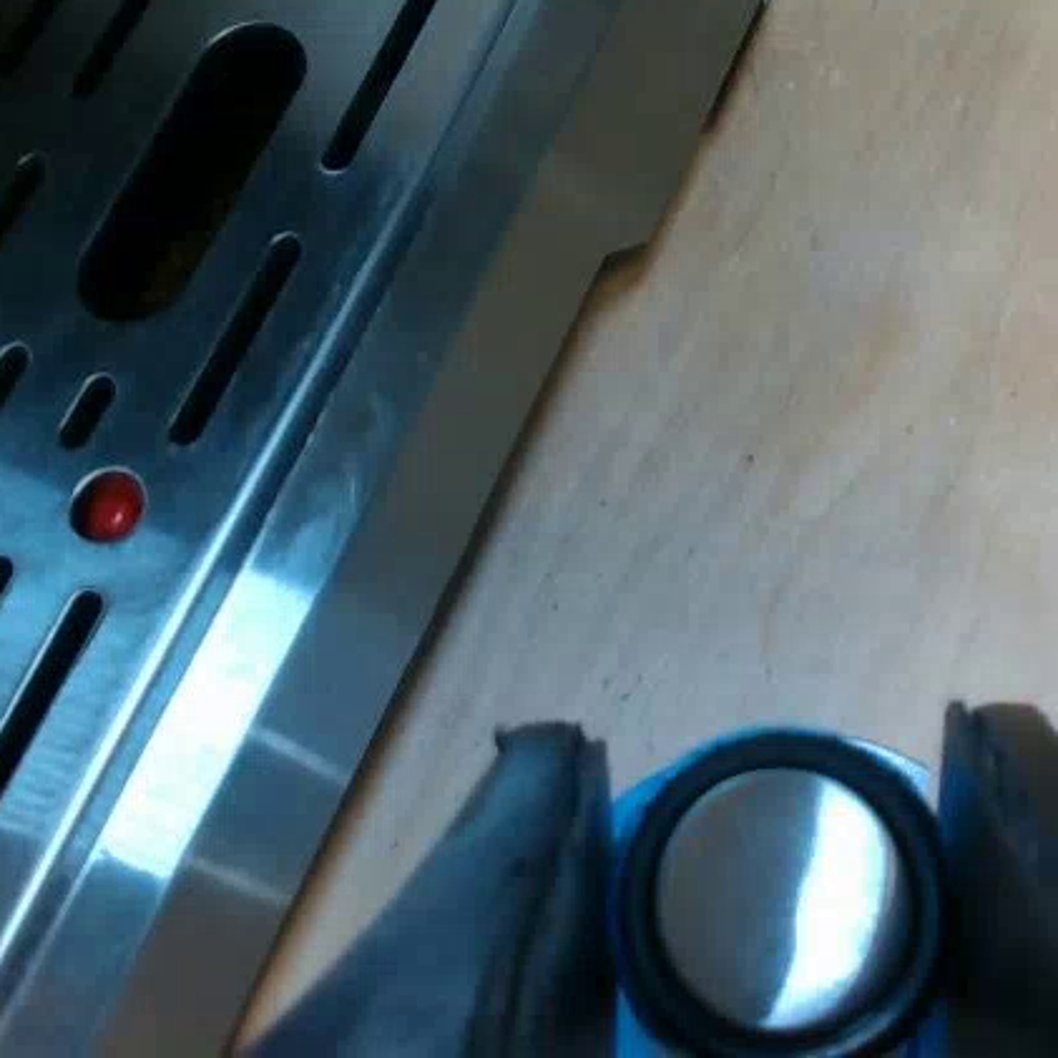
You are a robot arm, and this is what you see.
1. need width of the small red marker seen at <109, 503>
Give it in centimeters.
~1.0 centimeters
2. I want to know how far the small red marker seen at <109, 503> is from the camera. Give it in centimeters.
~22.1 centimeters
